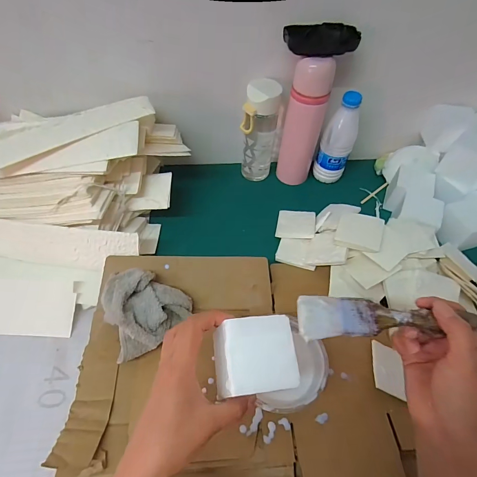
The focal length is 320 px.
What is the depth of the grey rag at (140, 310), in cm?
43.2
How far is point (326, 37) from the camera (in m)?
0.454
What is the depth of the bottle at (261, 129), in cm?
59.4
